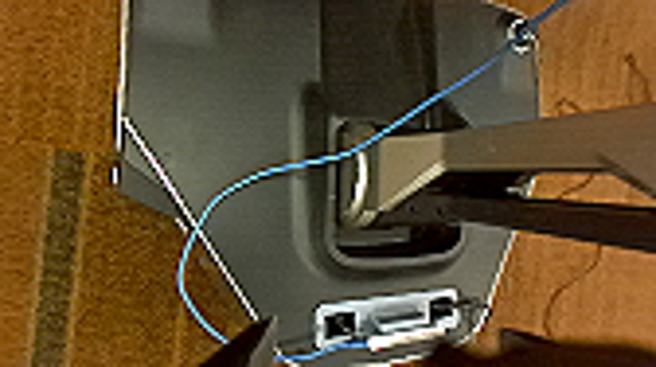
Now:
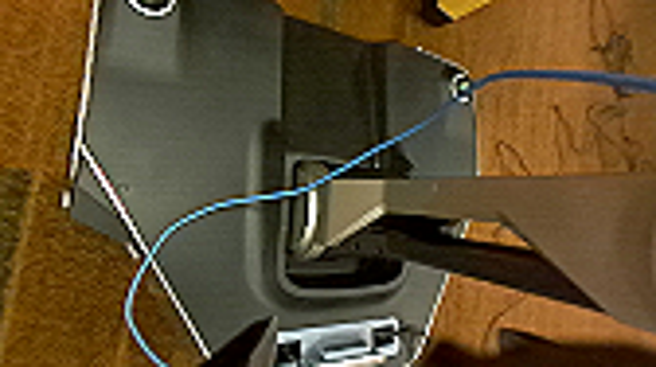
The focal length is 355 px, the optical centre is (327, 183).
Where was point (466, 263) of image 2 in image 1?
[551, 221]
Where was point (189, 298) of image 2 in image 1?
[239, 270]
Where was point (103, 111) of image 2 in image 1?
[141, 83]
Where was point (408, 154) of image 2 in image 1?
[460, 111]
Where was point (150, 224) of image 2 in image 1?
[196, 195]
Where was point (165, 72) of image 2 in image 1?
[200, 37]
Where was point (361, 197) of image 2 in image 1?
[417, 154]
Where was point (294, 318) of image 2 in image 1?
[347, 289]
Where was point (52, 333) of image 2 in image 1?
[116, 306]
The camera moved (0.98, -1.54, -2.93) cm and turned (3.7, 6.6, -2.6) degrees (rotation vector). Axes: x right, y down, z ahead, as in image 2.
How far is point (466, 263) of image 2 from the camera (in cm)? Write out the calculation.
Same point in image 1: (551, 221)
Lens distortion: small
Without the rotation = (551, 221) rotated by (-3.7, -6.6, 2.6) degrees = (497, 250)
Shift in x = 497 - 466 = 31 px
Pixels from centre = 497 - 327 = 170 px
Depth = (focal length * move right - pixels from centre * move ahead) / shift = (355 * 0.98 - 170 * (-2.93)) / 31 = (347.9 - (-498.1)) / 31 = 846 / 31 = 27.3 cm
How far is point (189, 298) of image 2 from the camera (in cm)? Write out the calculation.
Same point in image 1: (239, 270)
Lens distortion: small
Without the rotation = (239, 270) rotated by (-3.7, -6.6, 2.6) degrees = (187, 293)
Shift in y = 293 - 298 = -5 px, too small to triangulate
Depth by eye: about 40.6 cm
